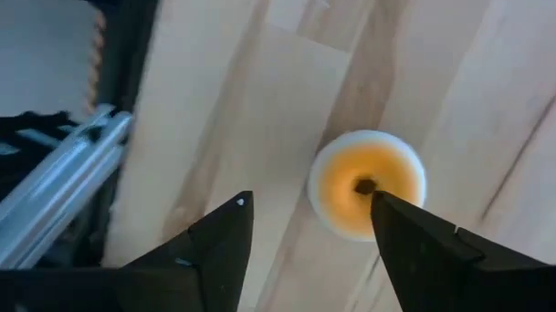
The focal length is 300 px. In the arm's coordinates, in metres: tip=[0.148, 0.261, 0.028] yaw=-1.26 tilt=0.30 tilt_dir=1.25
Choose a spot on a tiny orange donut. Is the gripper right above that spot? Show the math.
Tiny orange donut: pixel (366, 184)
Spot straight below the gripper: (328, 186)
Error right in the image ≈ 0.016 m
Error up in the image ≈ 0.002 m
Image right, in the arm's axes = (cos(yaw), sin(yaw)) = (cos(-1.26), sin(-1.26)) = (0.306, -0.952)
Image up, in the arm's axes = (-sin(yaw), cos(yaw)) = (0.952, 0.306)
Move = error right × image right + error up × image up = 0.016 × (0.306, -0.952) + 0.002 × (0.952, 0.306) = (0.007, -0.015) m
Target = tip + move = (0.148, 0.261) + (0.007, -0.015) = (0.155, 0.246) m
Distance to move = √(0.007² + (-0.015)²) = 0.017 m
Lined up (within 0.02 m)? 0.017 < 0.02, so yes
